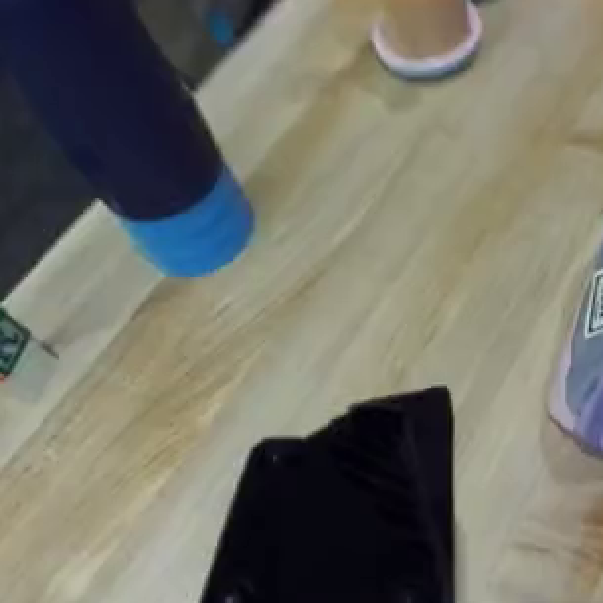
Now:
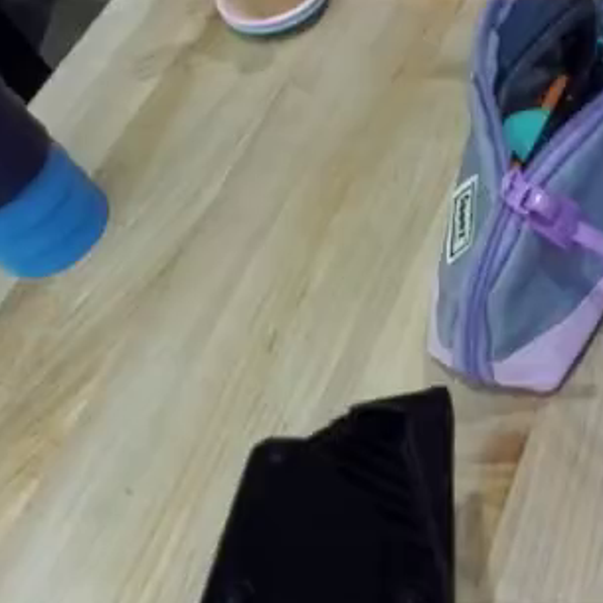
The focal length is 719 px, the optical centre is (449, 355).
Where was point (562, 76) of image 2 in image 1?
out of view
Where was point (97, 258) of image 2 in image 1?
[241, 267]
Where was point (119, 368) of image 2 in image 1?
[255, 376]
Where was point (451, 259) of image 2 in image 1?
[589, 335]
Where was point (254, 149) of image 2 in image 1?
[395, 186]
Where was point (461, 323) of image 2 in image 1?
[596, 397]
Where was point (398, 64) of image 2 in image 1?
[539, 126]
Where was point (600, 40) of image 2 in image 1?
out of view
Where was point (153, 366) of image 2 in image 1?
[287, 379]
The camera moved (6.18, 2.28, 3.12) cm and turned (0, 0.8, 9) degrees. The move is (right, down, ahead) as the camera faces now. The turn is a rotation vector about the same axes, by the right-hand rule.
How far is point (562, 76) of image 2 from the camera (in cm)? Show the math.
Match in image 1: out of view, so can't triangulate
Estimated depth ≈ 39.6 cm
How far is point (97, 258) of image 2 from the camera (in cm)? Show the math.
Match in image 1: (241, 267)
Lens distortion: small
Corrected for the turn = (241, 267) rotated by (0, -0.8, -9) degrees = (219, 301)
Disparity in x = 219 - 97 = 122 px
Pixels from centre = 219 - 449 = -230 px
Depth = (focal length × move right - pixels from centre × move ahead) / disparity = (719 × 6.18 - (-230) × 3.12) / 122 = (4443.42 - (-717.6)) / 122 = 5161.02 / 122 = 42.3 cm
